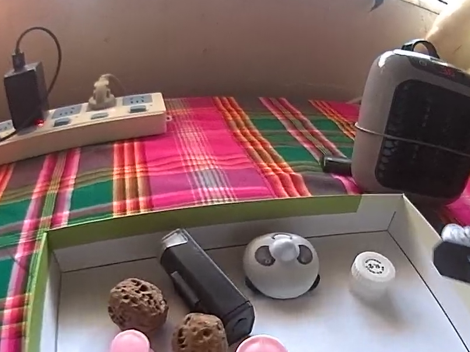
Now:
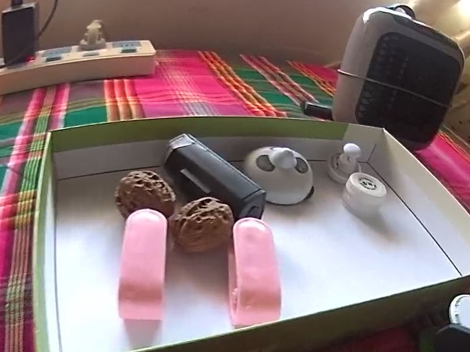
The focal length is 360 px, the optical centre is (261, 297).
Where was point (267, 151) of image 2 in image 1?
[269, 240]
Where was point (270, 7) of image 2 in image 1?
[288, 42]
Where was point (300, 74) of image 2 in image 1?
[322, 116]
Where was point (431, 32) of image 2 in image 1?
[453, 73]
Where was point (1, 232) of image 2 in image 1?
[9, 340]
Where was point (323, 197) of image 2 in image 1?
[331, 282]
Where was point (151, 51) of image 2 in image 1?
[161, 108]
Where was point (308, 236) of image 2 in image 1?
[311, 342]
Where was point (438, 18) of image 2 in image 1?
[464, 41]
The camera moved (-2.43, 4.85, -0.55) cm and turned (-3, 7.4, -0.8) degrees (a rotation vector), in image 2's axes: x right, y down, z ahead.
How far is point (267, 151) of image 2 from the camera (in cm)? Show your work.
In image 1: (269, 240)
Lens distortion: too large to triangulate
Estimated depth ≈ 20.6 cm
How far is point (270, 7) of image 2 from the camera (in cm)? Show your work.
In image 1: (288, 42)
Lens distortion: too large to triangulate
Estimated depth ≈ 42.5 cm
